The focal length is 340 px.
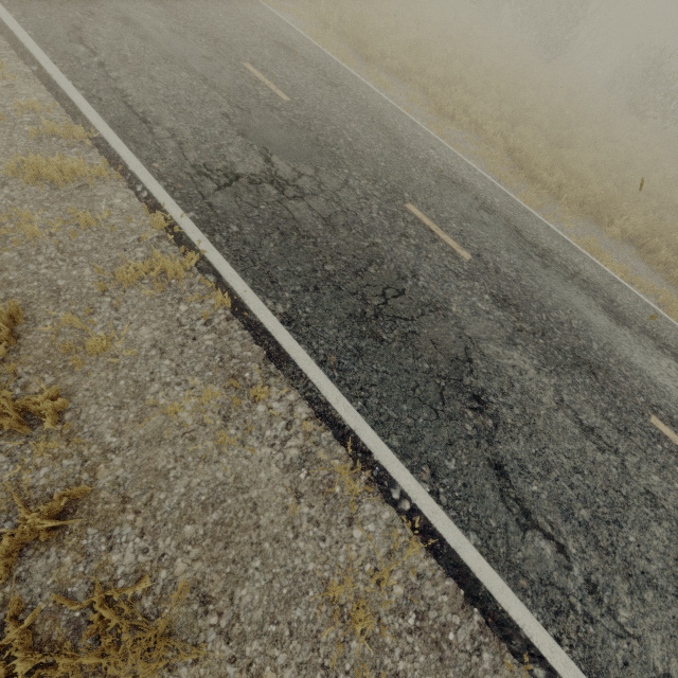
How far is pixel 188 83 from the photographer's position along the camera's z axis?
621 centimetres

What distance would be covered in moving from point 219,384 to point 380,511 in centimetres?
204

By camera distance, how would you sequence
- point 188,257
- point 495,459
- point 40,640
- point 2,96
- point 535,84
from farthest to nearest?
point 535,84
point 2,96
point 188,257
point 495,459
point 40,640

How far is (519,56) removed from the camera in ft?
60.7

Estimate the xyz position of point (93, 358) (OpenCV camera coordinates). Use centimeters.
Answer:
(-237, 19, 327)

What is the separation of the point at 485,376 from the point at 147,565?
399cm

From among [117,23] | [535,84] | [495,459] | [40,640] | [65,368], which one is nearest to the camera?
[40,640]

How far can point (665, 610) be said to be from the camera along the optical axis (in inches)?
133

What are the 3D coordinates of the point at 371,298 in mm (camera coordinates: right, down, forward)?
(435, -549, 4562)

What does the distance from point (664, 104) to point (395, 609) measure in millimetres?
27342

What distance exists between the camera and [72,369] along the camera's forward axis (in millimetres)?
3158

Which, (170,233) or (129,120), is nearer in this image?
(170,233)

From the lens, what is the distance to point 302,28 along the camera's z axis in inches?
421

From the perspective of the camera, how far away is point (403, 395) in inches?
153

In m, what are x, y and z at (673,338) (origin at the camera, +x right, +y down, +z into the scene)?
(6.44, -0.01, 6.53)

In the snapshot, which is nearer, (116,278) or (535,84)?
(116,278)

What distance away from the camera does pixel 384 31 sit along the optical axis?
1224cm

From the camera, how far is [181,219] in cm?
441

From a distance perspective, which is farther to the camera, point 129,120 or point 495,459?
point 129,120

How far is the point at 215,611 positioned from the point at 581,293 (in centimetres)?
720

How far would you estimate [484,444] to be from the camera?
12.5 ft

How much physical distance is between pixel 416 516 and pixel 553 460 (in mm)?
1921

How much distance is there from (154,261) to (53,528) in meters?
2.69
